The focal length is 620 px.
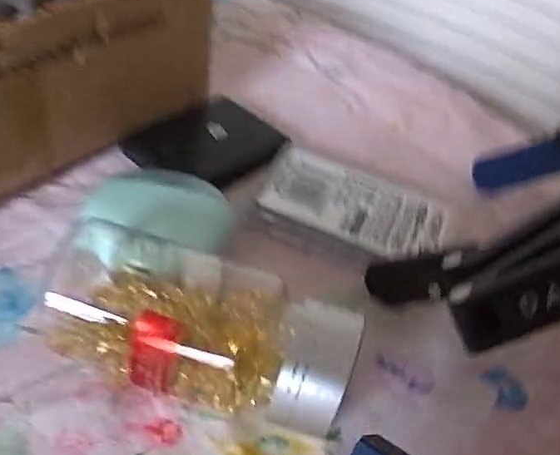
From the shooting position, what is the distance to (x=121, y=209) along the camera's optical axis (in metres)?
0.22

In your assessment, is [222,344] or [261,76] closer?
[222,344]

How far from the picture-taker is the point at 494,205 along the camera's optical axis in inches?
11.79

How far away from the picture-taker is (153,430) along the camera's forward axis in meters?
0.18

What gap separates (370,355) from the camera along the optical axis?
0.22m

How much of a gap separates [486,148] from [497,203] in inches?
1.79

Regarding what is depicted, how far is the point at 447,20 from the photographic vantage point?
504 millimetres

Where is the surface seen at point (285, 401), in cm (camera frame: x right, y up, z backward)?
(0.2, -4.7, -16.6)

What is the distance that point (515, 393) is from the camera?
21.7 cm

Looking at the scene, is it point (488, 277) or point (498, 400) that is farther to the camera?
point (498, 400)

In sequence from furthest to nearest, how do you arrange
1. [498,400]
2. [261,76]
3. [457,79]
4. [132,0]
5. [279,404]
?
[457,79], [261,76], [132,0], [498,400], [279,404]

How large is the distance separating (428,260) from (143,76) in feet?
0.48

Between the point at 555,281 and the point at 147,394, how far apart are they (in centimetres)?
12.9

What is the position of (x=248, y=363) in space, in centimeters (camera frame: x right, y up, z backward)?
(-0.8, -3.7, -16.6)

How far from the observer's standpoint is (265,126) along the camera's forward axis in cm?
29.9

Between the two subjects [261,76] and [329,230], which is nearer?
[329,230]

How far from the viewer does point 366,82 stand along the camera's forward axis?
36.2cm

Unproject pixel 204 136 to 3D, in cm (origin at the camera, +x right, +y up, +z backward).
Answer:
(-3.4, 4.2, -28.6)

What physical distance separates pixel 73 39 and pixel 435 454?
201mm

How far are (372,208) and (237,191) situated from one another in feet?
0.20

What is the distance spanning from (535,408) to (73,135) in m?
0.22

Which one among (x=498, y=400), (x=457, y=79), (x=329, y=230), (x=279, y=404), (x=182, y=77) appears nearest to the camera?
(x=279, y=404)

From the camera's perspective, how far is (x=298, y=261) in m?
0.25
